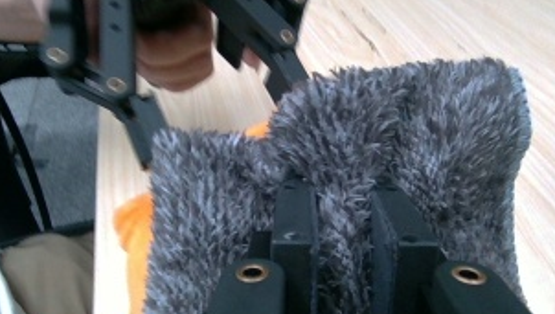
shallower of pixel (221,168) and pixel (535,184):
pixel (221,168)
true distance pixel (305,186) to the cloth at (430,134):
1.3in
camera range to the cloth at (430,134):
3.7in
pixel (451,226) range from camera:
3.7in
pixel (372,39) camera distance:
16.2in
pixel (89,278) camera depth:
13.2in
